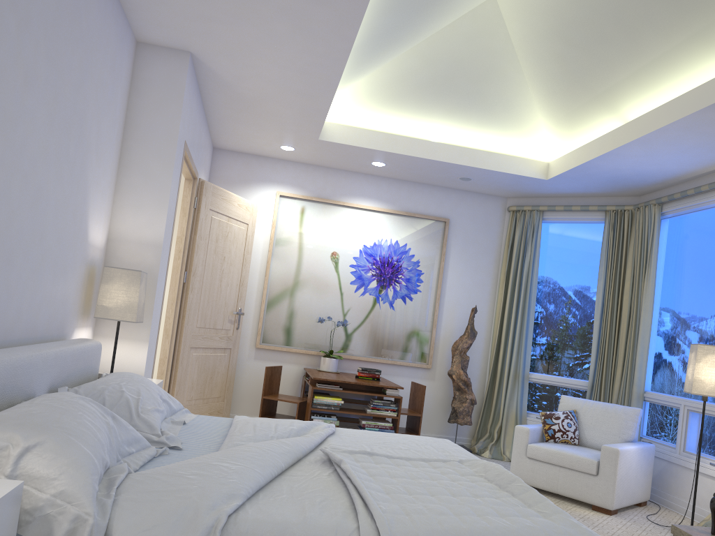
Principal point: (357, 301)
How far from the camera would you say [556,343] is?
580cm

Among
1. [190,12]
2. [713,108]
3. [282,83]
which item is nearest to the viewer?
[190,12]

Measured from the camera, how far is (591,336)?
5.63 metres

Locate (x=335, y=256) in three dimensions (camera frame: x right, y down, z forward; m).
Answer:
(-0.21, -0.42, 5.83)

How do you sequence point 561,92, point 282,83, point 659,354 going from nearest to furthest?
point 282,83 < point 561,92 < point 659,354

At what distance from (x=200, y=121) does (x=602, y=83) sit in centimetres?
283

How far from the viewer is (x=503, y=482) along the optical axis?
2.14 m

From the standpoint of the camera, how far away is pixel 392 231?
5926 millimetres

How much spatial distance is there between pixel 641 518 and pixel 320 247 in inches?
135

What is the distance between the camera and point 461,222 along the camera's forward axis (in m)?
6.06

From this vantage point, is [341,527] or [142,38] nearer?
[341,527]

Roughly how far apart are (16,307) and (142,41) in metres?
1.96

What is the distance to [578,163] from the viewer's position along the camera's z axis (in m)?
4.81

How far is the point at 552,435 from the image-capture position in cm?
468

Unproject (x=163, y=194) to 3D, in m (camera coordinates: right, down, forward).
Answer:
(-1.12, -0.61, 3.56)

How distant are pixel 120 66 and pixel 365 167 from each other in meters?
2.75

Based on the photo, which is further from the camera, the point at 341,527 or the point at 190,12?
the point at 190,12

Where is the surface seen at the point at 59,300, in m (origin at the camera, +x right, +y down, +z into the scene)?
(-1.34, 0.00, 2.79)

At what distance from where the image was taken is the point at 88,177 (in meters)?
2.97

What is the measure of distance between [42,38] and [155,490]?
1.66 meters

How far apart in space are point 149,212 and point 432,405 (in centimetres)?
344

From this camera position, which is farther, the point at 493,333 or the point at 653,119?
the point at 493,333

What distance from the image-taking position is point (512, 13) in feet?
13.9
